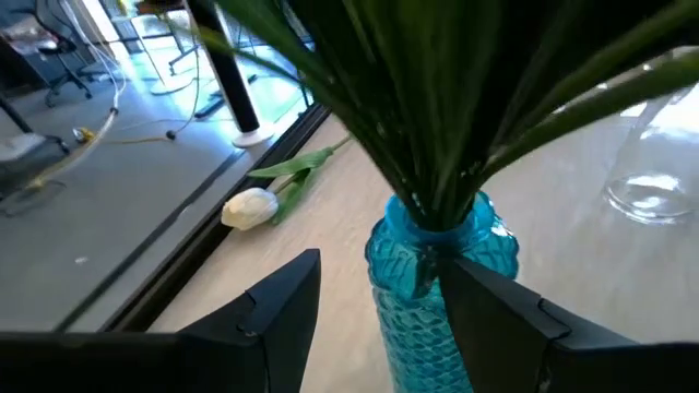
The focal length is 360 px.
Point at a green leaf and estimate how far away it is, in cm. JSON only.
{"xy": [307, 162], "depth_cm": 36.4}
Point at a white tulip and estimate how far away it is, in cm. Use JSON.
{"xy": [251, 207], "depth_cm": 30.4}
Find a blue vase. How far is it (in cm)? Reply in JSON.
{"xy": [426, 361], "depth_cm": 13.5}
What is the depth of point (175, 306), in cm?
26.9
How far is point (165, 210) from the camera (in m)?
1.67
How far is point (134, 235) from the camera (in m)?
1.58
